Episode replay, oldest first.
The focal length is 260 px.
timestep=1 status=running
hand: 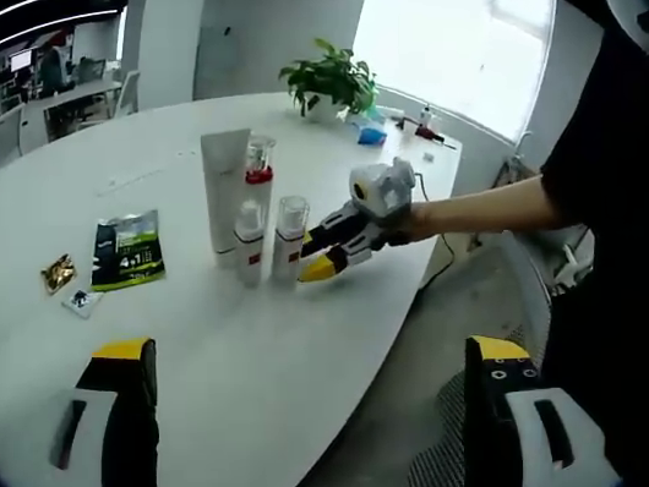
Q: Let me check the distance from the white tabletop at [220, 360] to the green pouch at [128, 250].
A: 22.2 cm.
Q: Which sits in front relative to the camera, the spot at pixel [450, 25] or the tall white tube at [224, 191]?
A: The tall white tube at [224, 191].
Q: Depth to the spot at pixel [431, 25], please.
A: 155.9 cm.
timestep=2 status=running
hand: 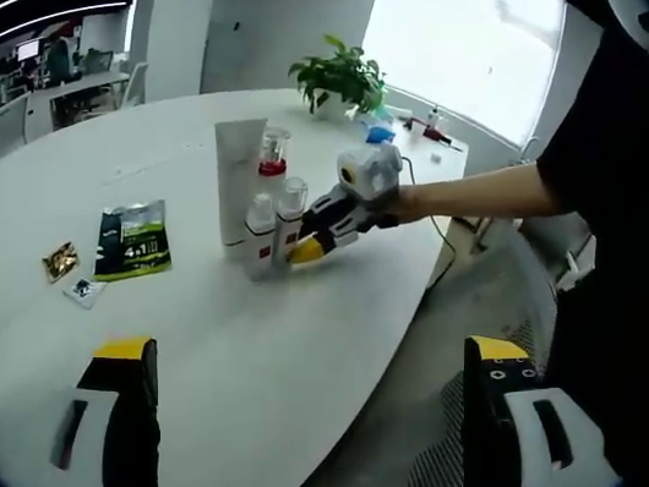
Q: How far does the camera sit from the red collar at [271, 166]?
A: 28.7 cm.
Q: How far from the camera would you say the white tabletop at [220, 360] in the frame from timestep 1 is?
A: 24.1 cm.
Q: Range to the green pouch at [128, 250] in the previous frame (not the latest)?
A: 30.4 cm.
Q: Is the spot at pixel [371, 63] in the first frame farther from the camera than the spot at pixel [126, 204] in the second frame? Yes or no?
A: Yes.
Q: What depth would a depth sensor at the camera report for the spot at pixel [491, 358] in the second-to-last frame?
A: 8.1 cm.
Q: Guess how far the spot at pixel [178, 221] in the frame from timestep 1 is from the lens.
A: 38.0 cm.
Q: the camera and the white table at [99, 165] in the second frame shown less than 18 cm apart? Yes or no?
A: No.
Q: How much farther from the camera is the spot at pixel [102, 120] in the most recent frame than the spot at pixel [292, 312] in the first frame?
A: 28.5 cm.
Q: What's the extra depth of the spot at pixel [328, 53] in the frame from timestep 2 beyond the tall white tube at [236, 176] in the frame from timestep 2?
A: 190.4 cm.
